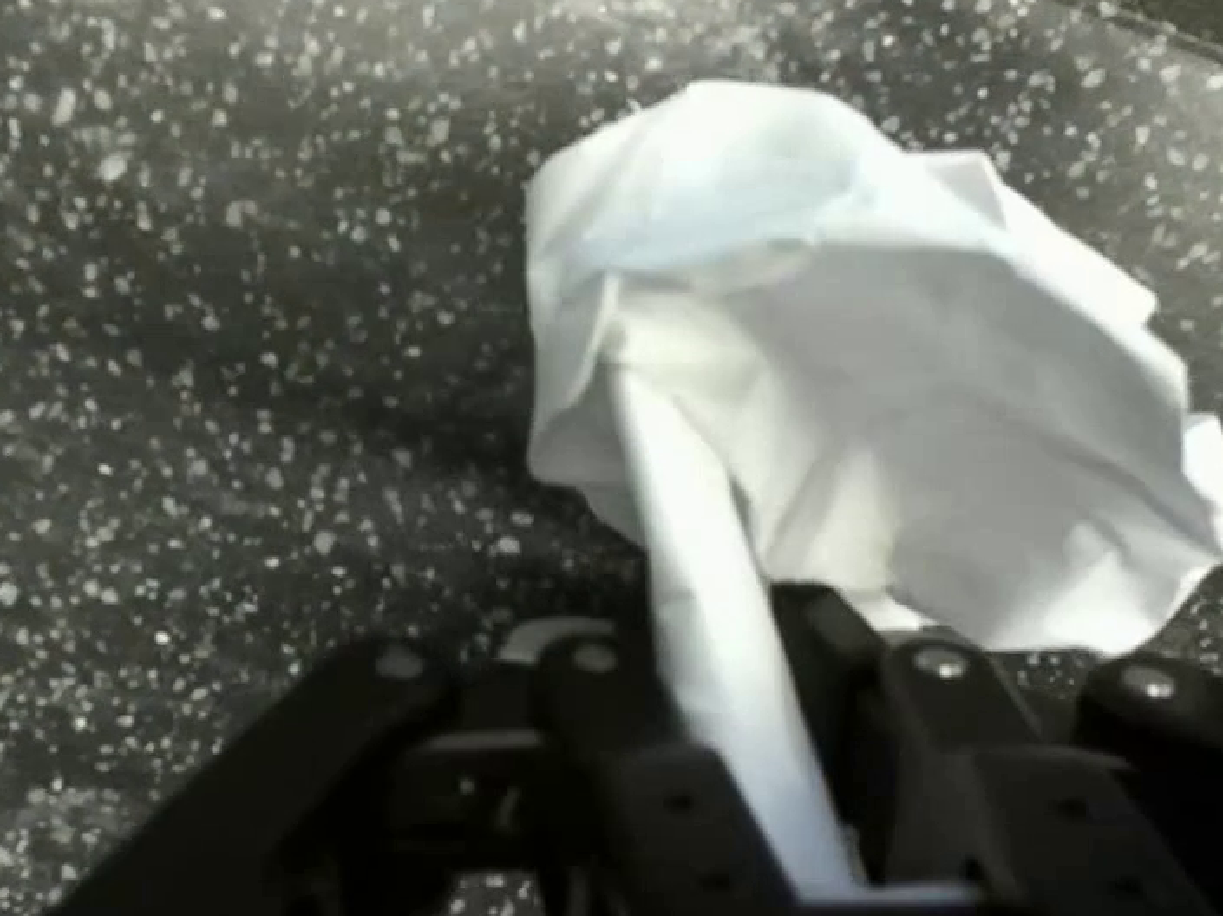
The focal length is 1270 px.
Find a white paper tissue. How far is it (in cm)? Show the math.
Location: (861, 398)
Endpoints: (652, 107), (1012, 647)
Apparent size = √((1012 − 652)² + (647 − 107)²) = 649 px
True size ≈ 8.1 cm
Distance = focal length × true size / apparent size = 1270 × 8.1 / 649 = 15.9 cm
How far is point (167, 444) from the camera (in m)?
0.187
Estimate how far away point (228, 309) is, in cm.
18.1
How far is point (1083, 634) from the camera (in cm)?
15.7
